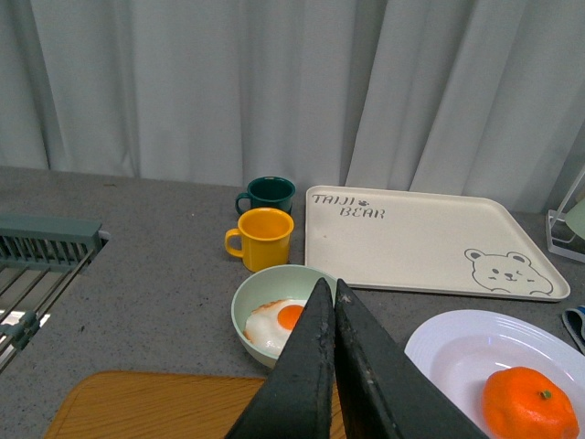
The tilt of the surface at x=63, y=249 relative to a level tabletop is 88 deg.
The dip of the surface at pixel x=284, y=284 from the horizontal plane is 67 deg.
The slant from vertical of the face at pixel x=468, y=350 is 54 deg.
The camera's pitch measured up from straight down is 58 deg.
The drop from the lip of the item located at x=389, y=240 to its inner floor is 0.01 m.
